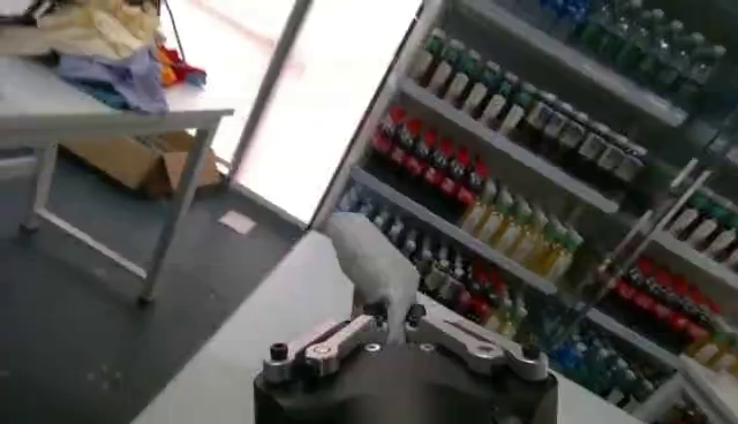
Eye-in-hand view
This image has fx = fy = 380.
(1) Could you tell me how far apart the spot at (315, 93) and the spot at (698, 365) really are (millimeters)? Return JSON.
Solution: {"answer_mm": 1930}
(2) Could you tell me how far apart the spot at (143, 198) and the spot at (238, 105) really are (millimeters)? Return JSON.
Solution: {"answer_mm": 710}
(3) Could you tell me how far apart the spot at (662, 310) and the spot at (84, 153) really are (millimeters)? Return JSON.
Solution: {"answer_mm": 2509}
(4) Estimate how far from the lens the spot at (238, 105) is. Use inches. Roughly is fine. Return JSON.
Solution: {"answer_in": 83}
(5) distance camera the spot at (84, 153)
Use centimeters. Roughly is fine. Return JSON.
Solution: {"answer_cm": 176}
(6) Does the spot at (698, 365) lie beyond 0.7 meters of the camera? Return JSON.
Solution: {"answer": true}
